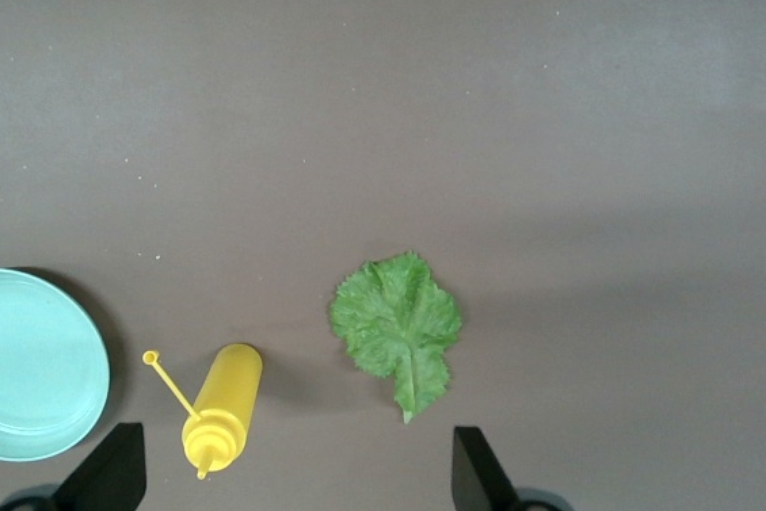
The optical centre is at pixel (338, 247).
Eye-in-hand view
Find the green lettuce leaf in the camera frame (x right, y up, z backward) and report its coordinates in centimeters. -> (5.3, -6.6, -50.3)
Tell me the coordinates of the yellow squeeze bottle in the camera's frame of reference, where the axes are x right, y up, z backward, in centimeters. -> (-8.7, -12.8, -38.2)
